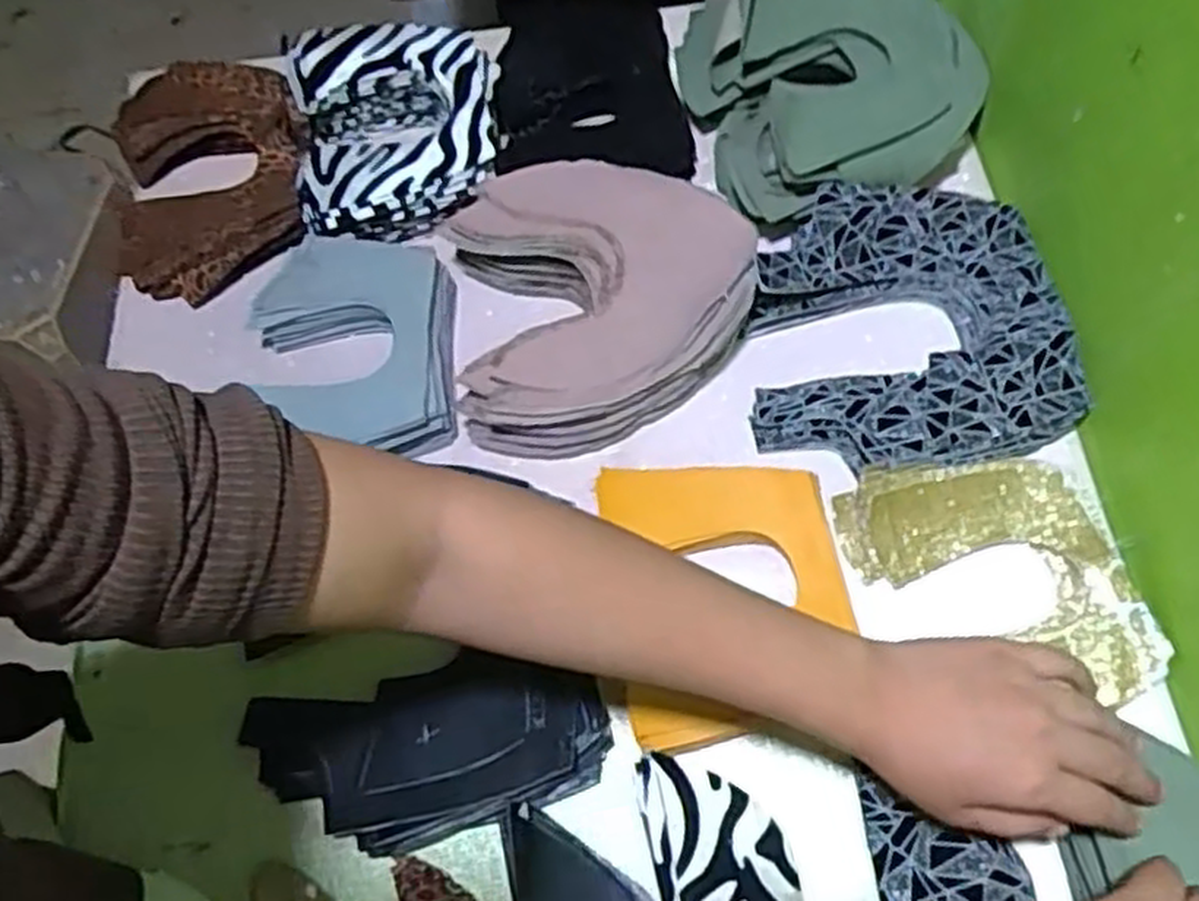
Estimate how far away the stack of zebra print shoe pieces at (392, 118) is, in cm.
67.9
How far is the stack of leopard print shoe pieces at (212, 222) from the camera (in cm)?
69.1
